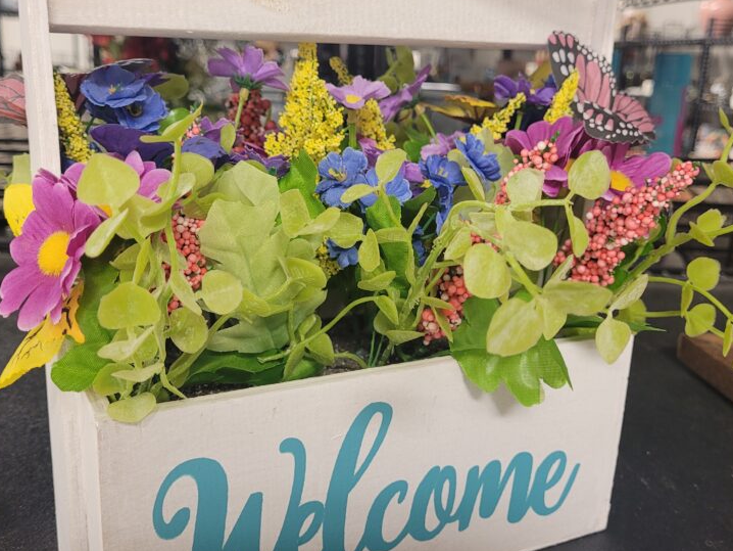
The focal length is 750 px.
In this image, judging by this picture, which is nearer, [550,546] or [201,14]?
[201,14]

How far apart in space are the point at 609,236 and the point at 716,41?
1.39 m

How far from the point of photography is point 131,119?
0.43 m

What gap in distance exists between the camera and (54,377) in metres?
0.37

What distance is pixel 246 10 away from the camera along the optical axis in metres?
0.43

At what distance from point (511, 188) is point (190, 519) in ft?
0.78

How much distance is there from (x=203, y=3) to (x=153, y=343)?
0.66ft

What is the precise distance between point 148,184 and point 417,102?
0.31m

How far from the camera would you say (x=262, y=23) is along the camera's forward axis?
17.2 inches

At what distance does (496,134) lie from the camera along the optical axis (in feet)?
1.61

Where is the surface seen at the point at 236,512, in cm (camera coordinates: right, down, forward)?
(-7, 13, 41)

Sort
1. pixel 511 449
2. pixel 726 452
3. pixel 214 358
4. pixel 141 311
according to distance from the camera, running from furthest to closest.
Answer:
pixel 726 452
pixel 511 449
pixel 214 358
pixel 141 311

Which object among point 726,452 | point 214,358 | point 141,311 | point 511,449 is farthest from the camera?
point 726,452

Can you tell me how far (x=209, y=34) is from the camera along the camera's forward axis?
0.43m

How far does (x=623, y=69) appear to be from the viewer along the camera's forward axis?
2423mm

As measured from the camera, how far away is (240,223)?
1.23 feet

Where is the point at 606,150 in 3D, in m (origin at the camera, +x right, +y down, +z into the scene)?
(0.14, -0.07, 0.45)

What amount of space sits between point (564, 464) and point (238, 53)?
14.2 inches

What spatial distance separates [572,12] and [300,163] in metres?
0.23

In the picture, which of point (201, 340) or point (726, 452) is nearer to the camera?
point (201, 340)

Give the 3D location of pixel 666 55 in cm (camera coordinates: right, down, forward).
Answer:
(69, -51, 176)

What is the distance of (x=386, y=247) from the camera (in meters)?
0.42

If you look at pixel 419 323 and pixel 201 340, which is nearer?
pixel 201 340
